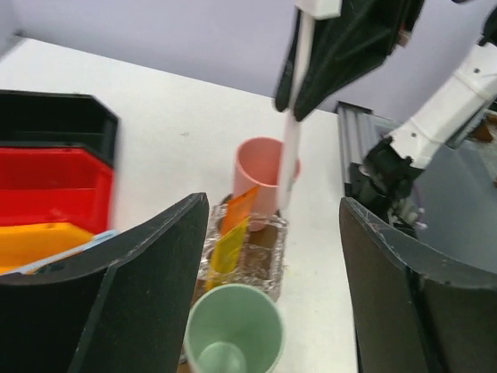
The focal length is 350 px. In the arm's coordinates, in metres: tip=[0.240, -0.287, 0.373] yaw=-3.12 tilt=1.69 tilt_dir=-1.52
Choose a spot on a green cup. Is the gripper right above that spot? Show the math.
Green cup: at (235, 326)
Spot straight below the gripper: below the picture
Gap right in the picture ≈ 0.021 m
Gap up in the picture ≈ 0.055 m
Picture right, in the arm's axes = (cos(yaw), sin(yaw)) = (cos(-3.12), sin(-3.12)) = (-1.000, -0.022)
Picture up, in the arm's axes = (-sin(yaw), cos(yaw)) = (0.022, -1.000)
Move = gap right × picture right + gap up × picture up = 0.021 × (-1.000, -0.022) + 0.055 × (0.022, -1.000) = (-0.020, -0.055) m
New position = tip + move = (0.240, -0.287) + (-0.020, -0.055) = (0.220, -0.342) m
Length of the move = √((-0.020)² + (-0.055)²) = 0.059 m
Lined up (within 0.02 m)? 0.059 ≥ 0.02, so no
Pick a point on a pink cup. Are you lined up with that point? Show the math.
Pink cup: at (259, 154)
Spot straight below the gripper: below the picture
Gap right in the picture ≈ 0.022 m
Gap up in the picture ≈ 0.271 m
Picture right, in the arm's axes = (cos(yaw), sin(yaw)) = (cos(-3.12), sin(-3.12)) = (-1.000, -0.022)
Picture up, in the arm's axes = (-sin(yaw), cos(yaw)) = (0.022, -1.000)
Move = gap right × picture right + gap up × picture up = 0.022 × (-1.000, -0.022) + 0.271 × (0.022, -1.000) = (-0.016, -0.271) m
New position = tip + move = (0.240, -0.287) + (-0.016, -0.271) = (0.224, -0.558) m
Length of the move = √((-0.016)² + (-0.271)²) = 0.271 m
Lined up (within 0.02 m)? 0.271 ≥ 0.02, so no
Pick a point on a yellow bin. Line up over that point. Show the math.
Yellow bin: at (32, 243)
Spot straight below the gripper: below the picture
Gap right in the picture ≈ -0.226 m
Gap up in the picture ≈ 0.129 m
Picture right, in the arm's axes = (cos(yaw), sin(yaw)) = (cos(-3.12), sin(-3.12)) = (-1.000, -0.022)
Picture up, in the arm's axes = (-sin(yaw), cos(yaw)) = (0.022, -1.000)
Move = gap right × picture right + gap up × picture up = -0.226 × (-1.000, -0.022) + 0.129 × (0.022, -1.000) = (0.229, -0.124) m
New position = tip + move = (0.240, -0.287) + (0.229, -0.124) = (0.469, -0.411) m
Length of the move = √(0.229² + (-0.124)²) = 0.260 m
Lined up before the move (within 0.02 m)? 0.260 ≥ 0.02, so no
